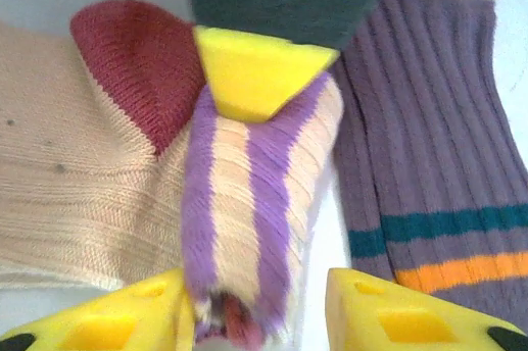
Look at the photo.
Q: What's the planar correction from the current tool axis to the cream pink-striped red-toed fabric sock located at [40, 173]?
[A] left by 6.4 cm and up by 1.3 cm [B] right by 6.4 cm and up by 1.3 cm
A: [A] left by 6.4 cm and up by 1.3 cm
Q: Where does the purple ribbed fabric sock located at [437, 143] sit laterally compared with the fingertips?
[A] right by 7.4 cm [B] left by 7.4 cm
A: [A] right by 7.4 cm
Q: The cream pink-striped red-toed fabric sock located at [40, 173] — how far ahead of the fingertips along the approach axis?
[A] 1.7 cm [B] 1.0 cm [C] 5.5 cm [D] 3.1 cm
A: [D] 3.1 cm
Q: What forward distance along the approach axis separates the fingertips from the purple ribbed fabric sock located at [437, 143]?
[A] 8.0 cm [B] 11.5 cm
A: [A] 8.0 cm
